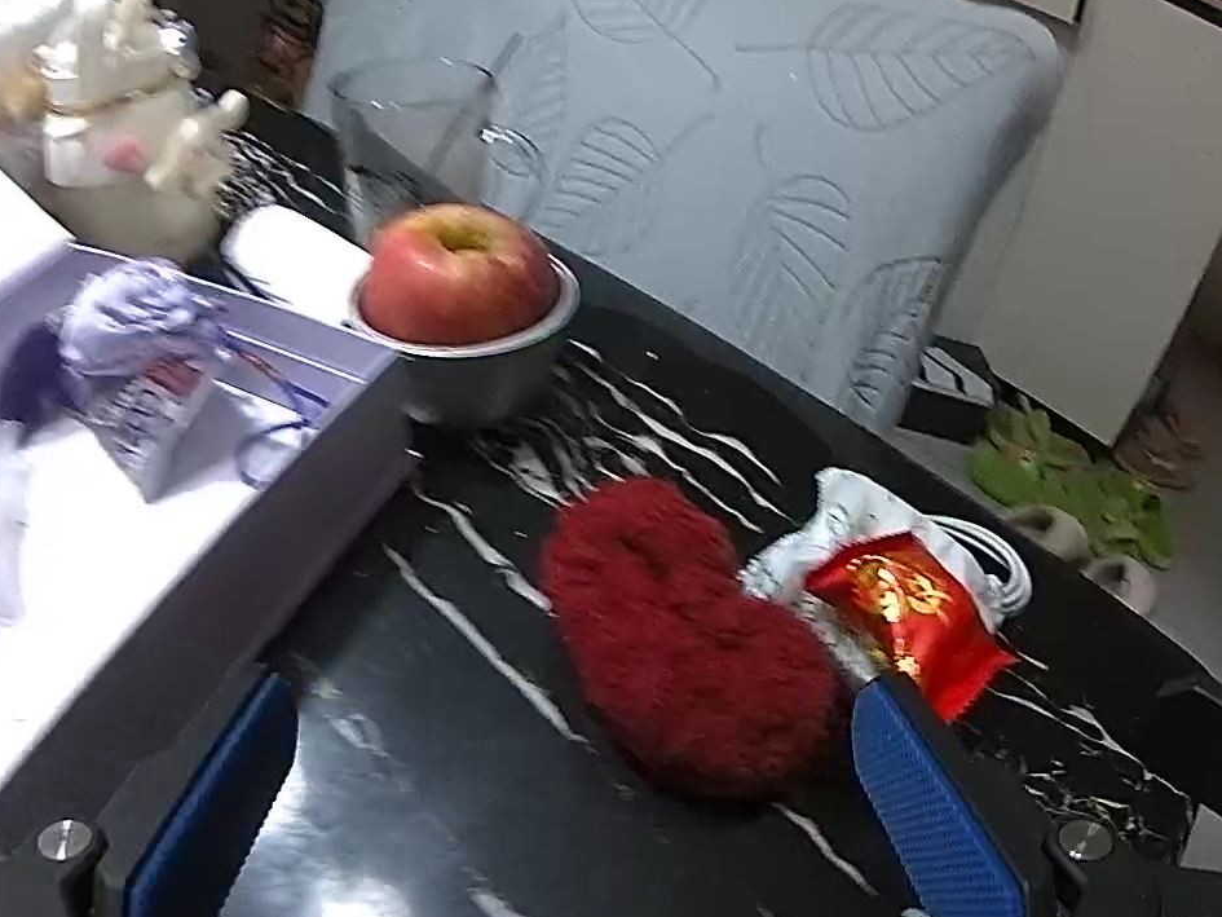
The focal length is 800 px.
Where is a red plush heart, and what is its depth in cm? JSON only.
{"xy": [710, 680], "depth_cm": 21.3}
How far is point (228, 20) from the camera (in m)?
2.815
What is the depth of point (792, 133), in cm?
46.0
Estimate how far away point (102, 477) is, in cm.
30.4
